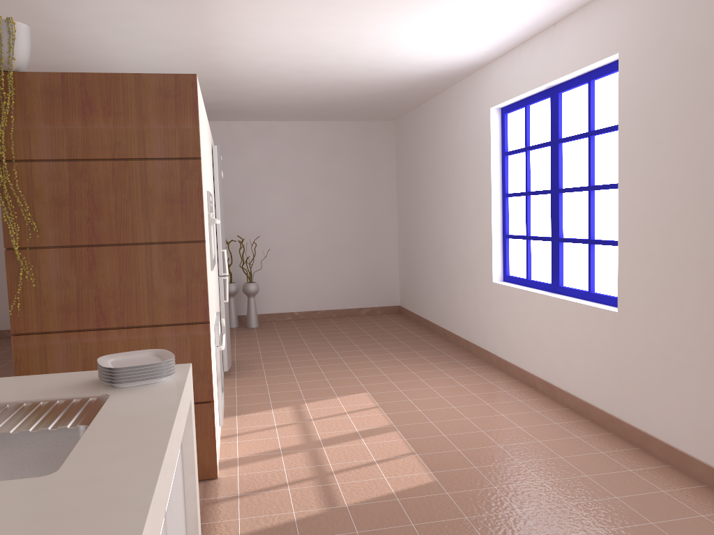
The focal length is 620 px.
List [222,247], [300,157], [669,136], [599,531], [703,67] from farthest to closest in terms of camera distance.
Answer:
[300,157], [222,247], [669,136], [703,67], [599,531]

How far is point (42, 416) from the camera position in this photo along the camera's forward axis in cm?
165

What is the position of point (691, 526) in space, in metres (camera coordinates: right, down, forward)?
(1.35, 1.05, 2.51)

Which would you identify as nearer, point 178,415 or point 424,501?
point 178,415

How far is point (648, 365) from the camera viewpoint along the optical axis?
10.7ft

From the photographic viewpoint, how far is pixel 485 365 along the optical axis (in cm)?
524

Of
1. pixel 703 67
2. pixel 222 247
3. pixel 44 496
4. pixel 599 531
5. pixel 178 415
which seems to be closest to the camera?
pixel 44 496

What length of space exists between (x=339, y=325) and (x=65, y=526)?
6.34 metres

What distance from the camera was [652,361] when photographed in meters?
3.22

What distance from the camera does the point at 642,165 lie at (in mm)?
3225

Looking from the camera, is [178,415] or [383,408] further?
[383,408]

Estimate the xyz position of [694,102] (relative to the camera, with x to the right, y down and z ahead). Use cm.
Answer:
(155, -76, 284)

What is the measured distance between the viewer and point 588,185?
12.8ft

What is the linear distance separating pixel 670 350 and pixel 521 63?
238cm

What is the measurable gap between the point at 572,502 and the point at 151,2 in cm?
331

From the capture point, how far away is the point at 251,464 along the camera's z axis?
10.8 feet

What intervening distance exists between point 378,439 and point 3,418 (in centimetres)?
230

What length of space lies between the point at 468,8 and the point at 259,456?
284cm

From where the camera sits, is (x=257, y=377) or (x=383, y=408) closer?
(x=383, y=408)

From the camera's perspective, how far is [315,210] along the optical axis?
25.7ft

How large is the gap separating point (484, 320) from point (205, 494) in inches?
122

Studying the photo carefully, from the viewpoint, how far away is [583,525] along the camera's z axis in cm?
254

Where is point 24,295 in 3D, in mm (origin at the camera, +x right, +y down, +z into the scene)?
(-1546, 131, 2872)
